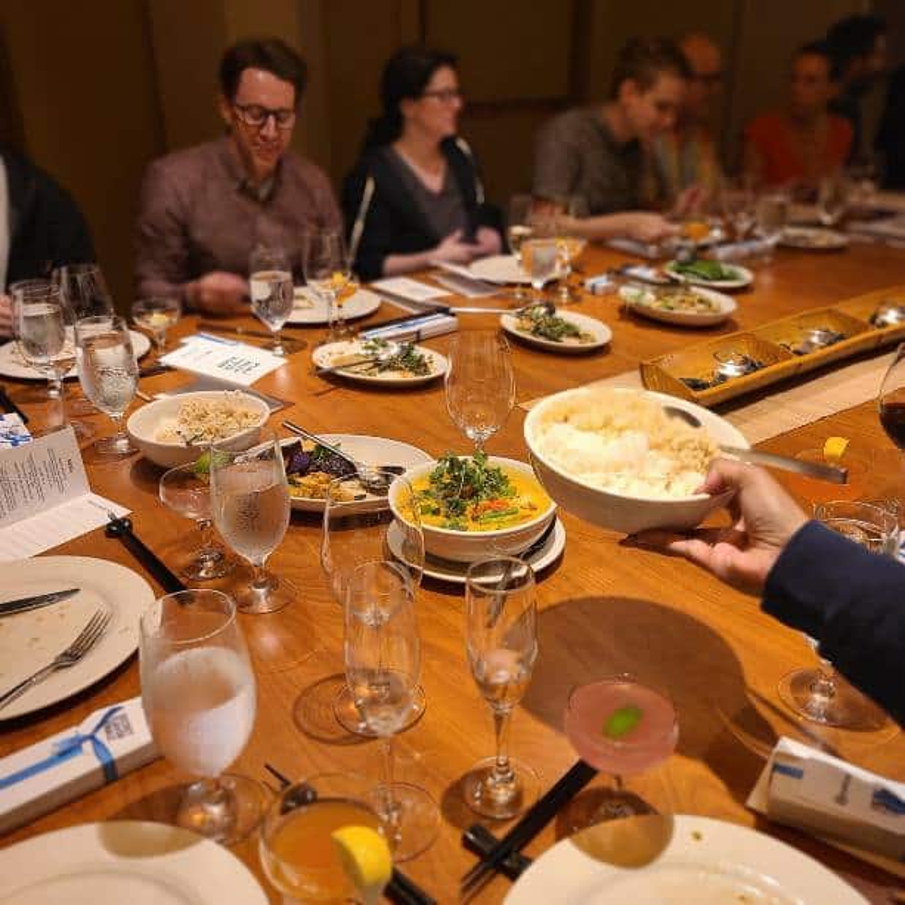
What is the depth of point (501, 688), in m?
0.864
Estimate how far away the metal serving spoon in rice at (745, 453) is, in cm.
94.6
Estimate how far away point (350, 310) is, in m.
2.289
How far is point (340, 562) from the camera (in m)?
1.134
